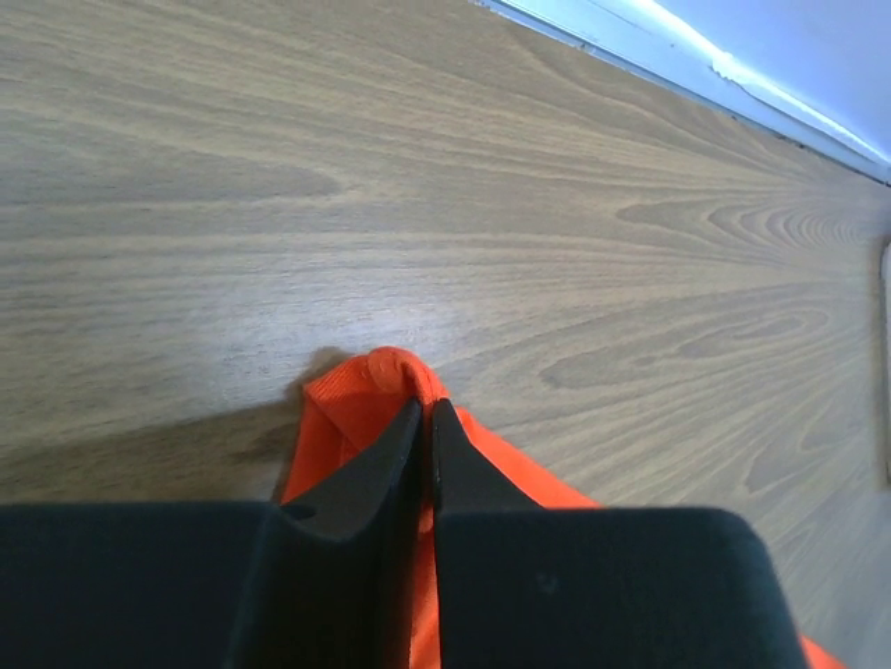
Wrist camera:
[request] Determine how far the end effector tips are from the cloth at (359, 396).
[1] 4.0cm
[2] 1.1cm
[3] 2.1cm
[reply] 3
